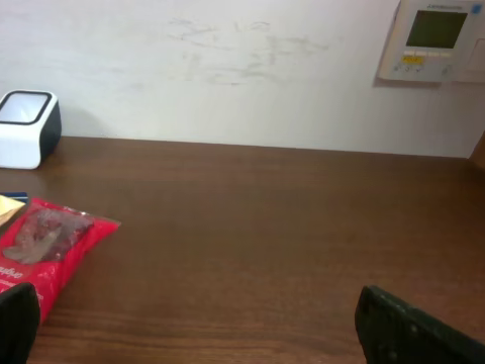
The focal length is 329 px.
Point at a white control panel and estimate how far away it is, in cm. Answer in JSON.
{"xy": [439, 39], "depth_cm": 54.4}
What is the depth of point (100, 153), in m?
0.569
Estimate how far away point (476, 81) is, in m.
0.582
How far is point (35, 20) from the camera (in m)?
0.526
